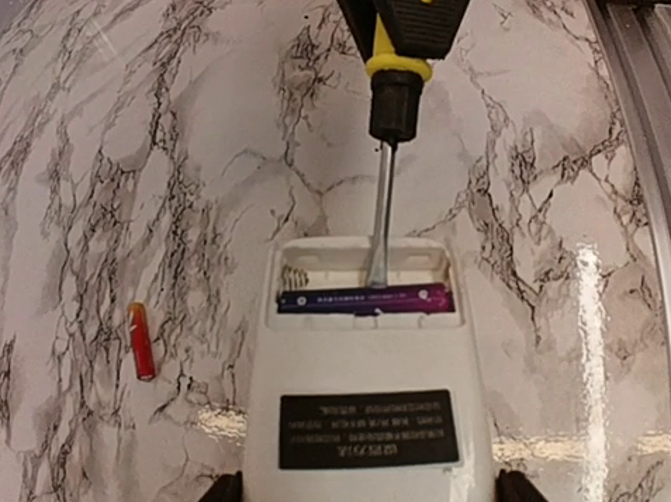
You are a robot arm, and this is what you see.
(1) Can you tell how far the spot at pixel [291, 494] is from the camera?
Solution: 85 mm
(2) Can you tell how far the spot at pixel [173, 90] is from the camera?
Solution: 335 mm
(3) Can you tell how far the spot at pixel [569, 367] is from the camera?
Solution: 192 mm
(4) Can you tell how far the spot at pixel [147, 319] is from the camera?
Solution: 251 mm
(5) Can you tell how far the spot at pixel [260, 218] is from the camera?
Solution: 263 mm
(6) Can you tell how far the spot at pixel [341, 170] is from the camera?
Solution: 266 mm
